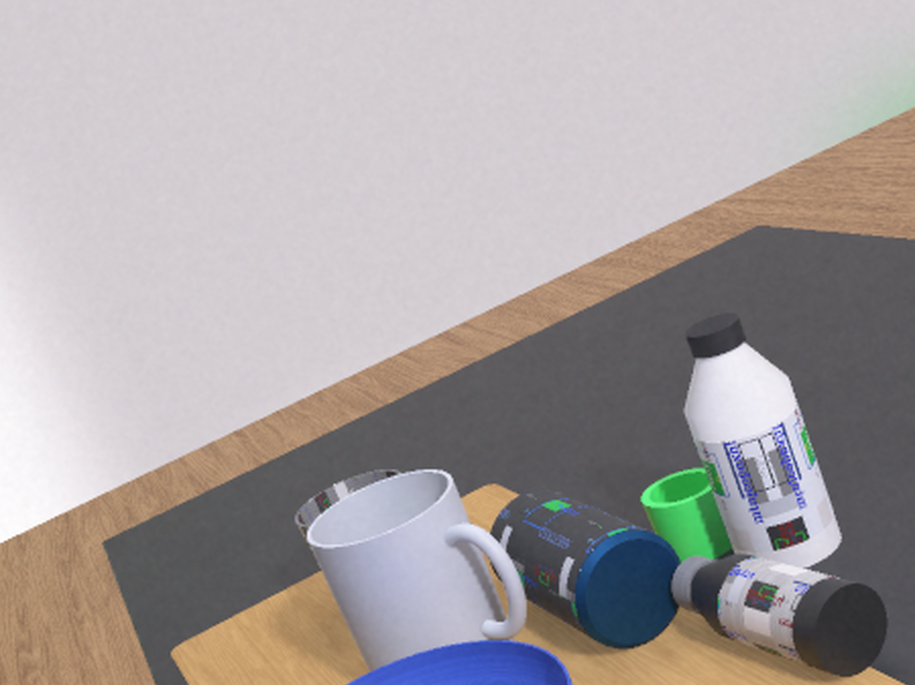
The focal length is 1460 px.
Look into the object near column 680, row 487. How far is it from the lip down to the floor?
3.3 cm.

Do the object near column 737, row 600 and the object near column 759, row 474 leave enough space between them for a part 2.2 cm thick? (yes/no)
Yes.

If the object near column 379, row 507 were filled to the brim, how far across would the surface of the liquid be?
8.5 cm.

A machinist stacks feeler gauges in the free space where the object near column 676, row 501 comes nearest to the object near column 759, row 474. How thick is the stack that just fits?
0.7 cm.

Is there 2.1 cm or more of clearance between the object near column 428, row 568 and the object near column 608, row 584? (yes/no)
No.

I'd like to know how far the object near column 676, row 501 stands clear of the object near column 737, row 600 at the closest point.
6.0 cm.

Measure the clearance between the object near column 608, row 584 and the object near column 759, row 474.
4.2 cm.

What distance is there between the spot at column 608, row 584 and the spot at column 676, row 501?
13.4 cm.

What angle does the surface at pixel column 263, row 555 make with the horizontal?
0 deg.

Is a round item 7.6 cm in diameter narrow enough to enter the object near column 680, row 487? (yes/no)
No.

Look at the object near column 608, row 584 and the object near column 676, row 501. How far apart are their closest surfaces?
2.4 cm.

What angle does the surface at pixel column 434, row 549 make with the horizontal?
89 deg.

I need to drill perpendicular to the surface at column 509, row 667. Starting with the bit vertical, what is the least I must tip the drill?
74 deg.

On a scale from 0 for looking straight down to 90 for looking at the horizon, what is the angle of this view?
76 deg.

